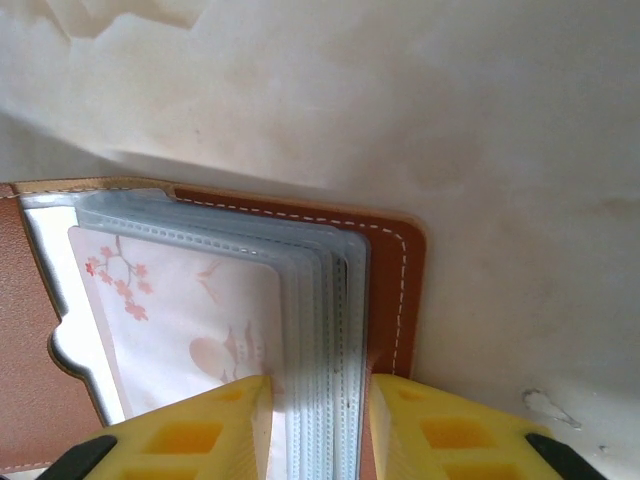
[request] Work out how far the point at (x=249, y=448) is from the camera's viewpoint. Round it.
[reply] 7 cm
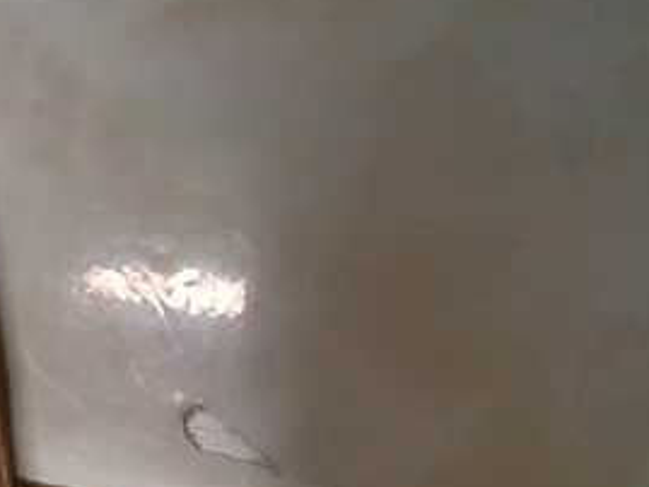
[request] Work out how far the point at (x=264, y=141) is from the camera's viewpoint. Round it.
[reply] 9 cm
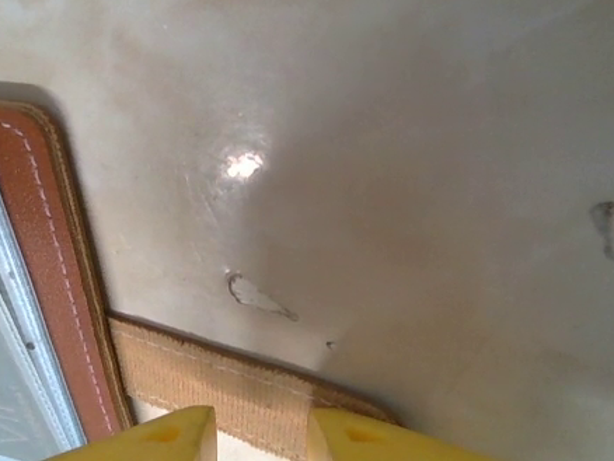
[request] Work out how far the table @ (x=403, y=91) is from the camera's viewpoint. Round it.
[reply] 6 cm
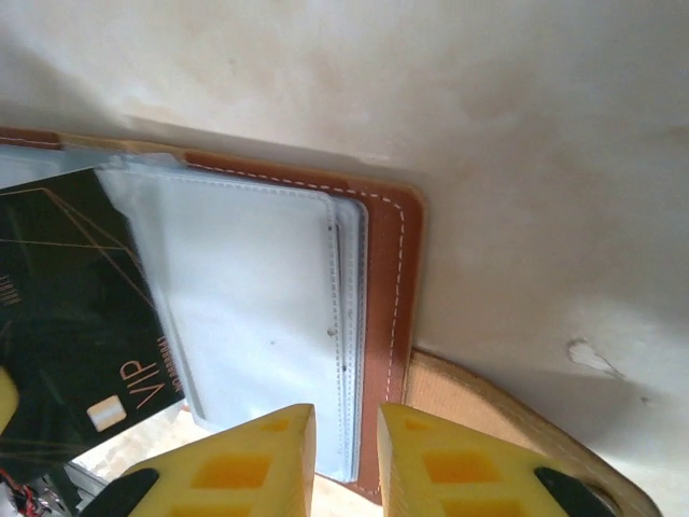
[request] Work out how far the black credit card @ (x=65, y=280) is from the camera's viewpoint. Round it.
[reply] 10 cm
